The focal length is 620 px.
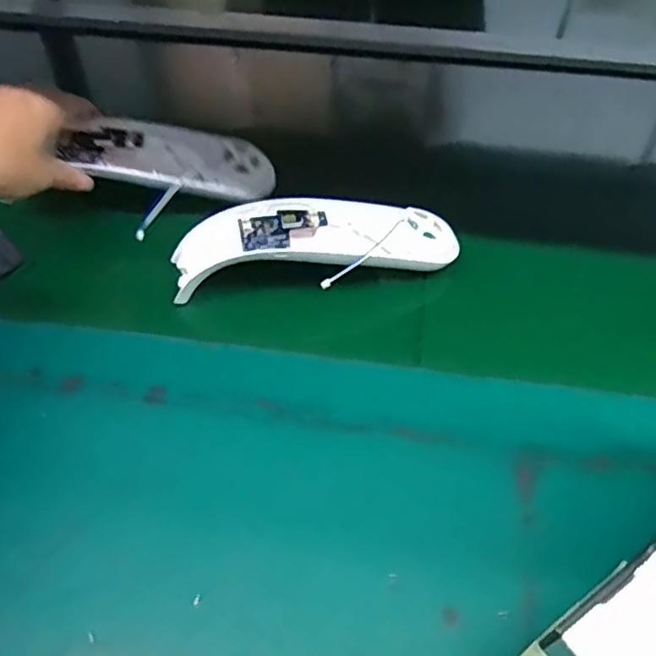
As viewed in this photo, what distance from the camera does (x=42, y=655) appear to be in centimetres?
28.7

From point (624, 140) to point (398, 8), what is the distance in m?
0.940

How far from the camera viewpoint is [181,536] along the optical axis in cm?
32.3

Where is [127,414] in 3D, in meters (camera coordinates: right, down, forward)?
(-0.119, 0.051, 0.369)

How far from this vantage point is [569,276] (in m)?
0.458

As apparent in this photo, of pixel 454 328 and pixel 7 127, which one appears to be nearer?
pixel 7 127

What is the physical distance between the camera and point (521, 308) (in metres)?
0.458

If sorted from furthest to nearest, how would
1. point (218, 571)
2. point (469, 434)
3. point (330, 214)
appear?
point (330, 214) > point (469, 434) > point (218, 571)

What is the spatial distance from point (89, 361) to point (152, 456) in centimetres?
7.8

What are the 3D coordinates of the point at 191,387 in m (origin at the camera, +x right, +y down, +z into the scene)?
(-0.083, 0.036, 0.379)

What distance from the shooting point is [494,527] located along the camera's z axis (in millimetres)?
326

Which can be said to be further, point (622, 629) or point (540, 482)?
point (540, 482)

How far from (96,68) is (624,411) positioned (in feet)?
4.957

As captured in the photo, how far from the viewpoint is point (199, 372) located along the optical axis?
0.383m

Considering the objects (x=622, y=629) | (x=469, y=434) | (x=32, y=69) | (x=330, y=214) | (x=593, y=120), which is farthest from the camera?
(x=593, y=120)

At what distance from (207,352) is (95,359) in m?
0.069

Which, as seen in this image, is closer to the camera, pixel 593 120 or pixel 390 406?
pixel 390 406

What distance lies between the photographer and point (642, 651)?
253 millimetres

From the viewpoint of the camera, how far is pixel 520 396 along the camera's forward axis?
37.4cm

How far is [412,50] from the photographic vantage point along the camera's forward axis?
694mm

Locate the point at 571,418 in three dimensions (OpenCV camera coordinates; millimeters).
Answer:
(141, 53, 361)

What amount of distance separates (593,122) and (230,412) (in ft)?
5.165
